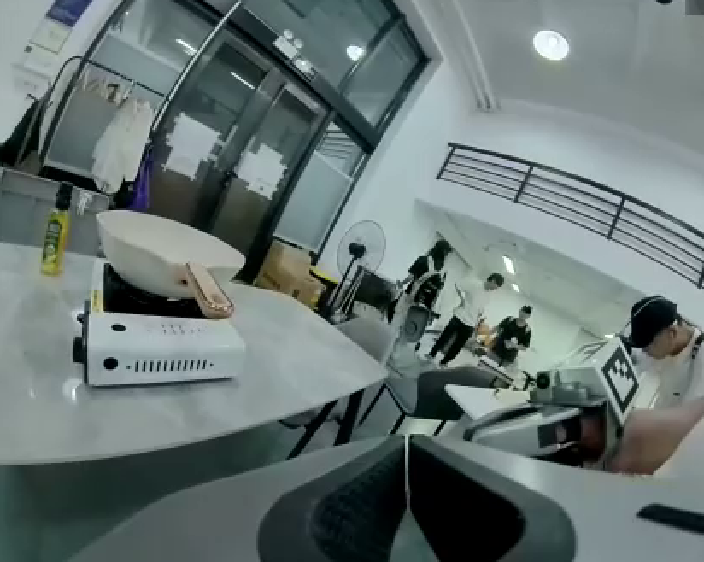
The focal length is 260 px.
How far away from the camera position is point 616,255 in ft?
7.81

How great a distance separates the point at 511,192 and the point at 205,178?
410.5cm

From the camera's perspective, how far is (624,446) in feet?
0.44

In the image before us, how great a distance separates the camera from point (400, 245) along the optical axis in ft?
15.25

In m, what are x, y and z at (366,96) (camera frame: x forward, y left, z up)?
(3.459, -0.115, 2.709)

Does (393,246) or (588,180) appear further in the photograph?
(393,246)

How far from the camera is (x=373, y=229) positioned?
3287mm

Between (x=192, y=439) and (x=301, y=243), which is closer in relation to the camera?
(x=192, y=439)

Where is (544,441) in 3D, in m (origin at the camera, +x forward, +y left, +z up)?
(0.154, -0.160, -0.136)

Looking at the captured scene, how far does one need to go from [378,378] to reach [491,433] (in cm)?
59.9

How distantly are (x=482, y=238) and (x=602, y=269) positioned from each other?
2.16m

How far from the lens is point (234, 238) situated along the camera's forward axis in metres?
3.08

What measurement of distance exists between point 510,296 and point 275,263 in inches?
193.43

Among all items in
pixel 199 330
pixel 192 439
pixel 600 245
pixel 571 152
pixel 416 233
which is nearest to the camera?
pixel 192 439

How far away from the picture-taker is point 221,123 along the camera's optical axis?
2463 millimetres

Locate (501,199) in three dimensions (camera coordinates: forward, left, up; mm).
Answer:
(3569, -2276, 1359)

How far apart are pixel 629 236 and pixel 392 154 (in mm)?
3621

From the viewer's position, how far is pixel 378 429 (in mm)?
1610

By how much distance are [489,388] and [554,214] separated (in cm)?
331.4

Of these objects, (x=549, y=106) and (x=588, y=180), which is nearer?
(x=588, y=180)

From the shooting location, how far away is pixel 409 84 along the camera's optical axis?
3676 mm

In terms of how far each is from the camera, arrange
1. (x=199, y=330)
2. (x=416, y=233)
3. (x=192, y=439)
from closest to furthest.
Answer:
(x=192, y=439), (x=199, y=330), (x=416, y=233)

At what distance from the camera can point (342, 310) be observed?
11.882ft
